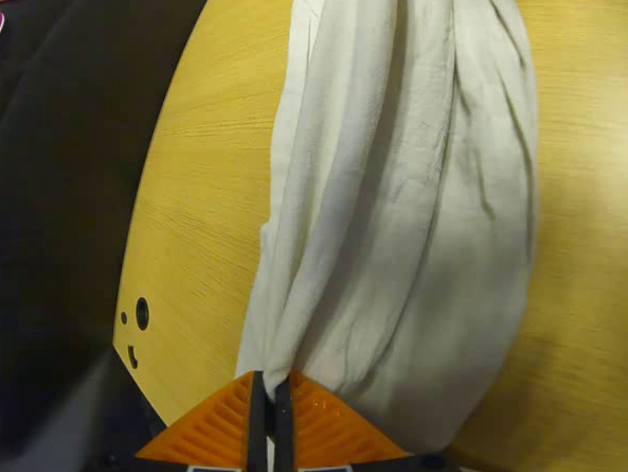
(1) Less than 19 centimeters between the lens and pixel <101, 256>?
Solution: no
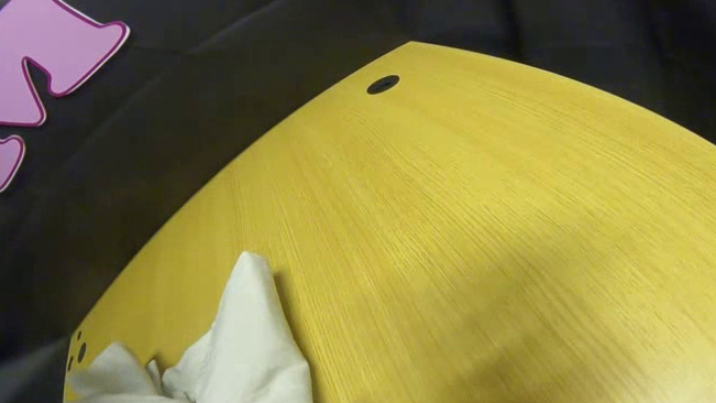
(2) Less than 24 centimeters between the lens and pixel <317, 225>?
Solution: no
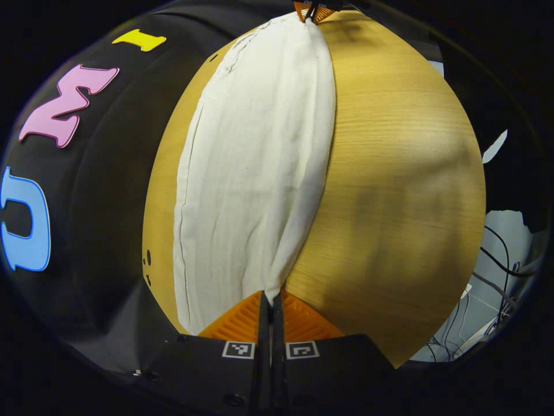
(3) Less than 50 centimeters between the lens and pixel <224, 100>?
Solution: yes
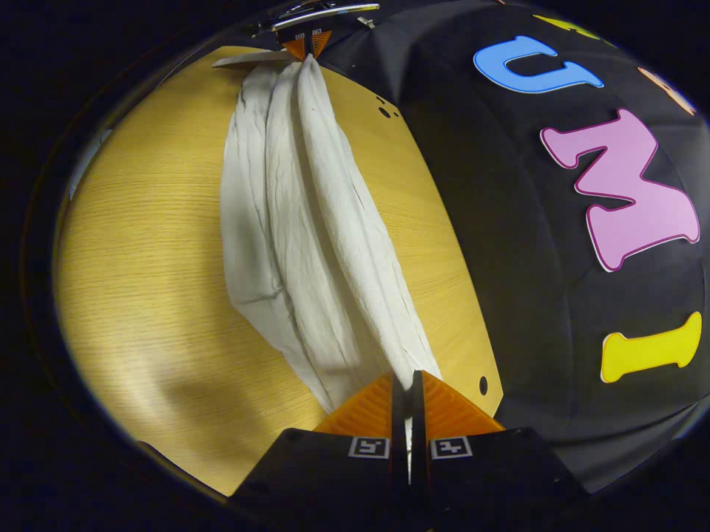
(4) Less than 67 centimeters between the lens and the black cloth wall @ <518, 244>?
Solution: yes
